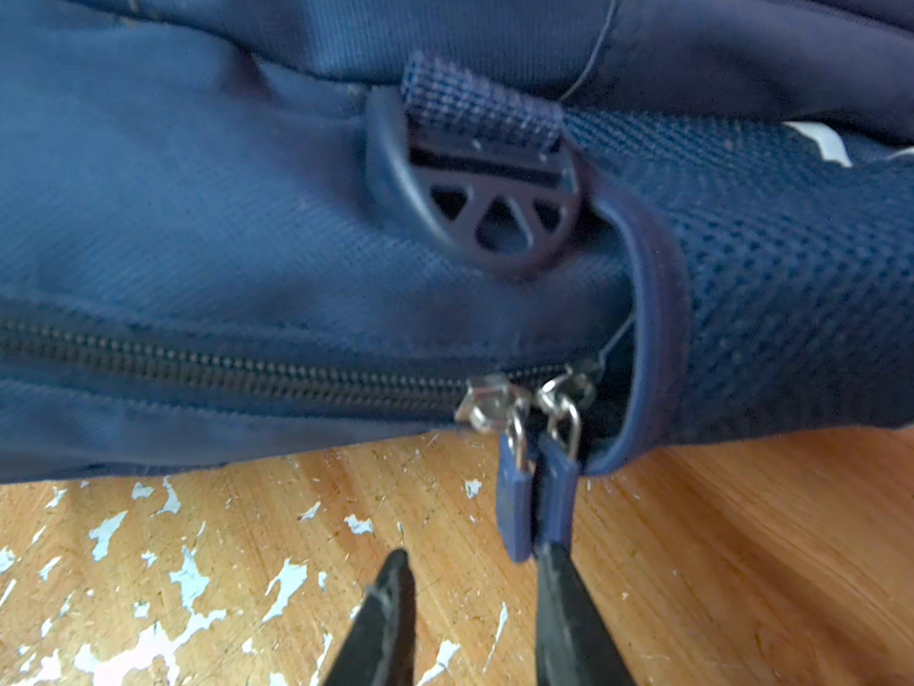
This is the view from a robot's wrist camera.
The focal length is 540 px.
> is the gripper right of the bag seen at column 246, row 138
Yes.
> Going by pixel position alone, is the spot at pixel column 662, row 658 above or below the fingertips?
Below.
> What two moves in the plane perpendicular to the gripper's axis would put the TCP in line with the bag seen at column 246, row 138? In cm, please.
Left 3.4 cm, up 6.7 cm.
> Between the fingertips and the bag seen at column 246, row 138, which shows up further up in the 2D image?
The bag seen at column 246, row 138.
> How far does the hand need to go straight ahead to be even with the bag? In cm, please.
Around 2.0 cm.
